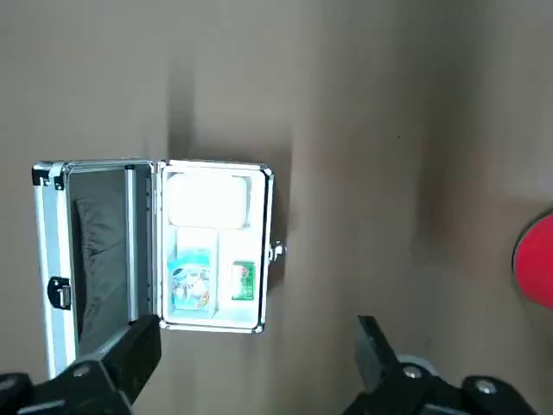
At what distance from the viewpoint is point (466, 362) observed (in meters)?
0.657

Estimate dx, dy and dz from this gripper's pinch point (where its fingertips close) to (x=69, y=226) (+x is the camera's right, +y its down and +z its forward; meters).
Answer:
(-0.187, -0.038, 0.155)

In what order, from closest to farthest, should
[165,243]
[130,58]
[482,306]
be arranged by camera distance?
[165,243], [130,58], [482,306]

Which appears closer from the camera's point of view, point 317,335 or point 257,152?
point 257,152

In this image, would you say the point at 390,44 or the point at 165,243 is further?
the point at 390,44

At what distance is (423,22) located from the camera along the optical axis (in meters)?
0.545

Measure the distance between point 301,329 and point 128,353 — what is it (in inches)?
22.22

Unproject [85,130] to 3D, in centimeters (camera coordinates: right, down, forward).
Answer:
(-32.8, -13.8, 56.6)

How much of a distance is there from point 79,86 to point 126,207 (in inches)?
10.23

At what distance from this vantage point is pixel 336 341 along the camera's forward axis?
0.644m

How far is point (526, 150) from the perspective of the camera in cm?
58.4

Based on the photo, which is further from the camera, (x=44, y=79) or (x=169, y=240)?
(x=44, y=79)

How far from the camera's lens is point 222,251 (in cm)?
51.0

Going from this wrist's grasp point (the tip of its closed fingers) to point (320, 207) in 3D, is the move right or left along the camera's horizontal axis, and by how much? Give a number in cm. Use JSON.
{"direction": "right", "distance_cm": 8.5}

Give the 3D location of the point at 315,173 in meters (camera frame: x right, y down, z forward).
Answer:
(0.066, -0.068, 0.587)

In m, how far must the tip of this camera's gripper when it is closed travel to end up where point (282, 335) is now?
0.518

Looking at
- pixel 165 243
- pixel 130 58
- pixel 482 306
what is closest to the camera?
pixel 165 243

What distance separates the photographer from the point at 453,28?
0.547 m

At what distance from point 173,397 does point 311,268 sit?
0.380 m

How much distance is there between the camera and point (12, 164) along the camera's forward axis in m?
0.574

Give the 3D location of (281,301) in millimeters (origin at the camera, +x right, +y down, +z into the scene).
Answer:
(6, 166, 628)

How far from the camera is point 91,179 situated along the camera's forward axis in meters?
0.375

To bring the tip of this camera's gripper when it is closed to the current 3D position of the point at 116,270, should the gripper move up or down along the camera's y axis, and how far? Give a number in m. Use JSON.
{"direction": "down", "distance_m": 0.025}

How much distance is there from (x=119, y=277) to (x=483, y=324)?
2.143 ft

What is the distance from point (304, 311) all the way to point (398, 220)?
0.243 m

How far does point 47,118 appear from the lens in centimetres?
56.2

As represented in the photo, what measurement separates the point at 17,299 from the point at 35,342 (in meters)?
0.091
